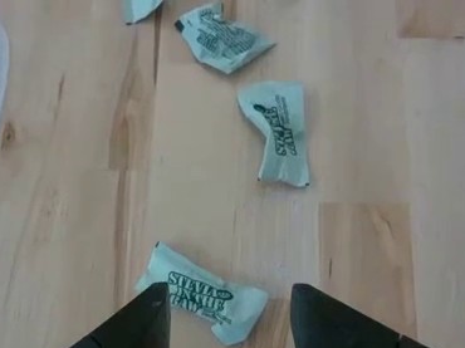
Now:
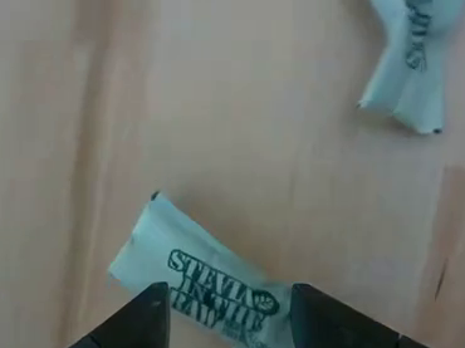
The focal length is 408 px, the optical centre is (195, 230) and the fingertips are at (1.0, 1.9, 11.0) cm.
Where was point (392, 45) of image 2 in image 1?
[267, 146]
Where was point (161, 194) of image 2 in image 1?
[161, 242]
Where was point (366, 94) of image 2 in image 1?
[259, 173]
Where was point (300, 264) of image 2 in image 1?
[245, 271]
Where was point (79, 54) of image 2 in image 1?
[112, 176]
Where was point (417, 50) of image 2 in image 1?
[282, 146]
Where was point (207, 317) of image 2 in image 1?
[193, 307]
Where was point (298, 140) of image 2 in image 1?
[233, 201]
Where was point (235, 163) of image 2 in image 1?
[201, 220]
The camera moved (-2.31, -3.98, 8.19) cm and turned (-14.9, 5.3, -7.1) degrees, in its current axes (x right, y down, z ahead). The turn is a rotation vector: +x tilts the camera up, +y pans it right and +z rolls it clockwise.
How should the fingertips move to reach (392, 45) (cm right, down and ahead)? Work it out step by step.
Same point in image 1: (267, 146)
Lens distortion: small
Without the rotation = (267, 146) rotated by (14.9, -5.3, 7.1) degrees = (251, 37)
Disparity in x = 251 - 392 = -141 px
Pixels from centre = 251 - 195 = 56 px
Depth = (focal length * move right - pixels from centre * move ahead) / disparity = (408 * (-2.31) - 56 * 8.19) / (-141) = (-942.48 - 458.64) / (-141) = -1401.12 / (-141) = 9.9 cm
Right of the camera = (x - centre x) * depth / focal length = (392 - 195) * 9.9 / 408 = 4.8 cm
Down from the camera = (y - centre y) * depth / focal length = (45 - 230) * 9.9 / 408 = -4.5 cm
From the fingertips = (right, down, depth) - fingertips = (4.8, -4.5, 9.9) - (1.0, 1.9, 11.0) = (3.8, -6.4, -1.1) cm
Between the fingers? no
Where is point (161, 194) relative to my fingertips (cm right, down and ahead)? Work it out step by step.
Same point in image 1: (161, 242)
Lens distortion: small
Without the rotation = (161, 242) rotated by (14.9, -5.3, 7.1) degrees = (126, 127)
Disparity in y = 127 - 194 = -67 px
Pixels from centre = 127 - 230 = -103 px
Depth = (focal length * move down - pixels from centre * move ahead) / disparity = (408 * (-3.98) - (-103) * 8.19) / (-67) = (-1623.84 - (-843.57)) / (-67) = -780.27 / (-67) = 11.6 cm
Right of the camera = (x - centre x) * depth / focal length = (161 - 195) * 11.6 / 408 = -1.0 cm
Down from the camera = (y - centre y) * depth / focal length = (194 - 230) * 11.6 / 408 = -1.0 cm
From the fingertips = (right, down, depth) - fingertips = (-1.0, -1.0, 11.6) - (1.0, 1.9, 11.0) = (-2.0, -2.9, 0.6) cm
Between the fingers? no
